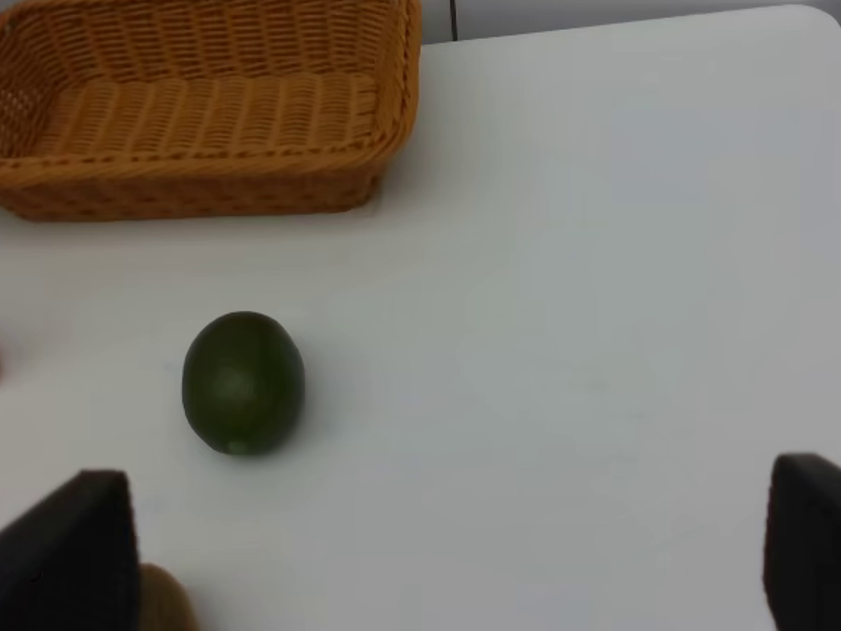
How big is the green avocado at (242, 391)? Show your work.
Actual size ≈ 7.1 cm
Edges: (242, 311), (242, 455)
Apparent size = 455 − 311 = 144 px
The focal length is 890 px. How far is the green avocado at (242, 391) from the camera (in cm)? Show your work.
Distance = focal length × actual size ÷ apparent size = 890 × 7.1 ÷ 144 = 43.9 cm
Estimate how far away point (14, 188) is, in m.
0.52
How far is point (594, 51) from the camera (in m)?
0.64
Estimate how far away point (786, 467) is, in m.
0.11
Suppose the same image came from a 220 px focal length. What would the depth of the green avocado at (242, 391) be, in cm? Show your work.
Distance = focal length × actual size ÷ apparent size = 220 × 7.1 ÷ 144 = 10.8 cm
